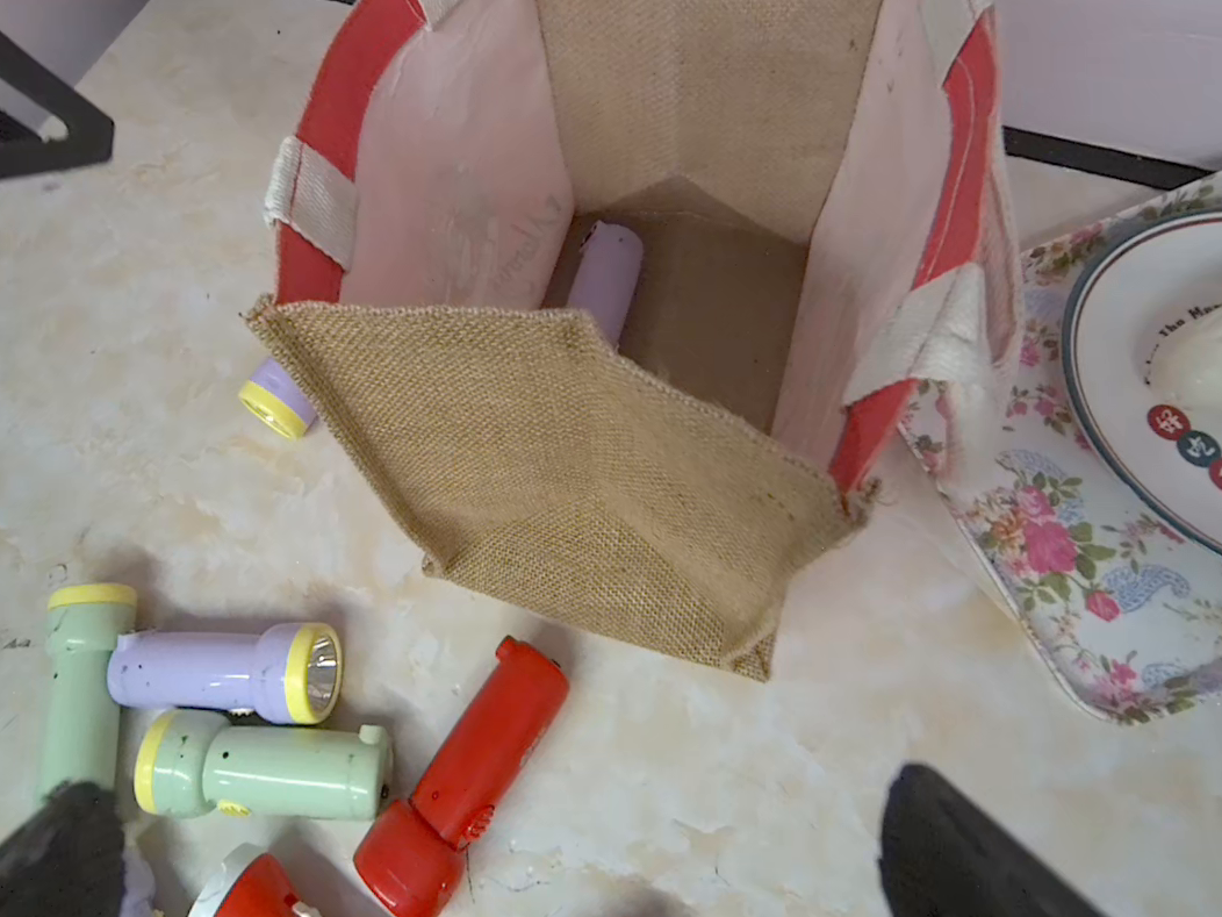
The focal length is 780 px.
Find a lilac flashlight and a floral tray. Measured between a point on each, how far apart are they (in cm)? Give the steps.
Lilac flashlight: pixel (277, 673), depth ≈ 39.1 cm
Floral tray: pixel (1151, 624), depth ≈ 36.6 cm
Offset in the image plane ≈ 41.9 cm
Depth offset = 39.1 - 36.6 = 2.5 cm
Distance = sqrt(offset in the image plane^2 + depth offset^2) = sqrt(41.9^2 + 2.5^2) = 42.0 cm
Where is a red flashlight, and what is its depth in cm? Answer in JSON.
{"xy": [416, 843], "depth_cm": 35.0}
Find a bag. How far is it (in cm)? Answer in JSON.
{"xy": [703, 58], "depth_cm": 36.4}
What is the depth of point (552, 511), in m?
0.37
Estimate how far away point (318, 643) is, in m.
0.41
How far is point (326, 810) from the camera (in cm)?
37.3
